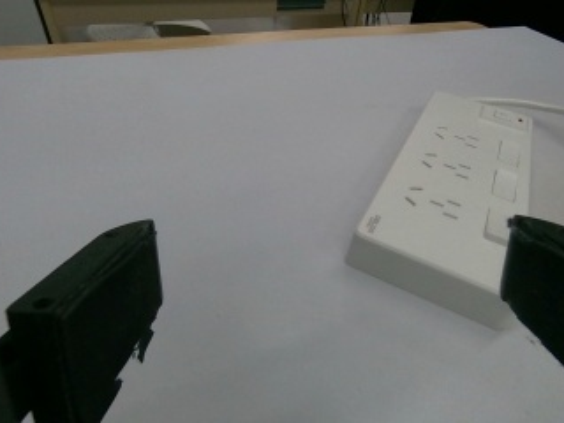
| estimated 3D distance, point (x=344, y=393) to point (x=399, y=304) | 5.7 cm |
| depth reading for the strip at (x=448, y=187) | 23.3 cm |
| point (x=66, y=59) distance from the strip at (x=448, y=187) | 36.9 cm |
| measured depth of point (x=224, y=326) | 17.9 cm |
